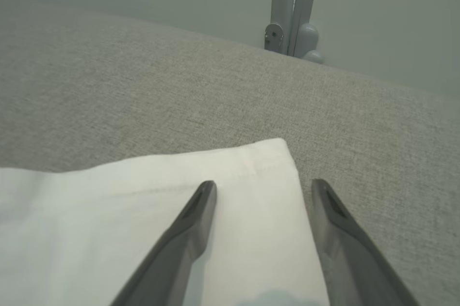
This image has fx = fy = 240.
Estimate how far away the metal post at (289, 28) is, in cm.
43.8
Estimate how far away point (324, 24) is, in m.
0.420
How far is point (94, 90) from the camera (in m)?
0.141
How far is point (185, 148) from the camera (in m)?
0.121
